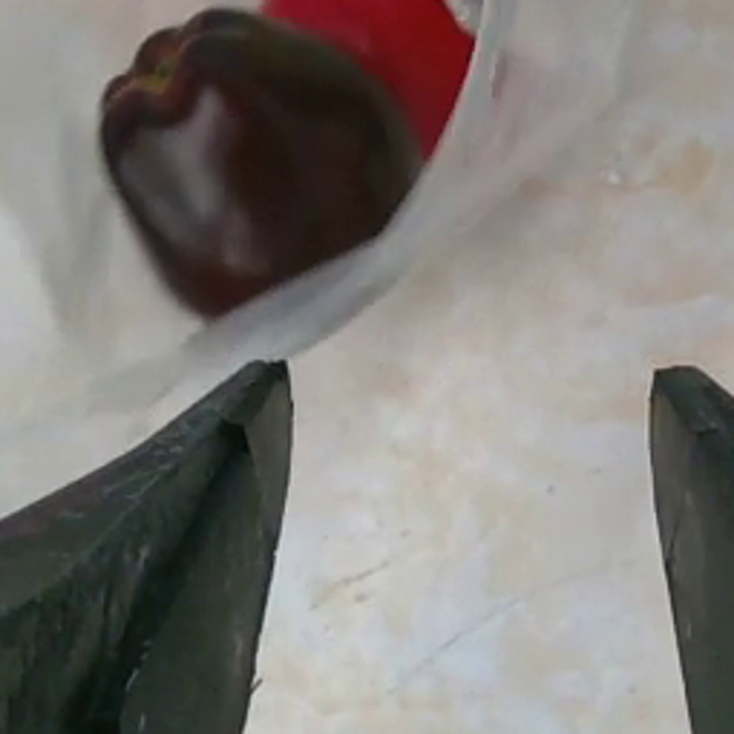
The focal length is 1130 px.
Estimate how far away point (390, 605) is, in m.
0.395
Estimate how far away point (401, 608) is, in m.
0.394
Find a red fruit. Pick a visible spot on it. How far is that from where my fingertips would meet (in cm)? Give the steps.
Where the fingertips would meet: pixel (472, 375), depth ≈ 14.9 cm
Red fruit: pixel (260, 156), depth ≈ 25.3 cm
Ahead = object depth - fingertip depth = 25.3 - 14.9 = 10.4 cm
Right of the fingertips ≈ -5.0 cm
Down from the fingertips ≈ -3.5 cm
Straight-line distance = √(ahead² + right² + down²) = √(10.4² + (-5.0)² + (-3.5)²) = 12.1 cm
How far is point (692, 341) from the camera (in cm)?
38.3
